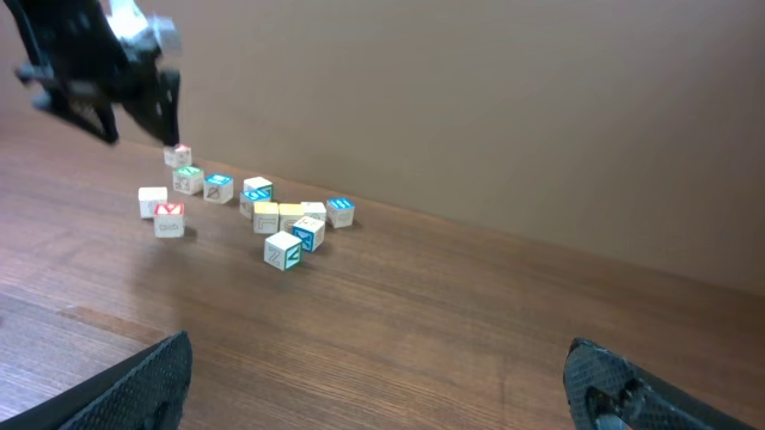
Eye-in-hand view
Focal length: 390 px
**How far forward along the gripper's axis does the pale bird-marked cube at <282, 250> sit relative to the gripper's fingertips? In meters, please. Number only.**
0.293

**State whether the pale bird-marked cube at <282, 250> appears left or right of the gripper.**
left

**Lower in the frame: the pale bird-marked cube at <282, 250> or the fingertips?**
the fingertips

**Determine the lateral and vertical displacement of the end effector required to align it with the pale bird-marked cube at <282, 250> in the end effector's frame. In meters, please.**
left: 0.106, down: 0.139

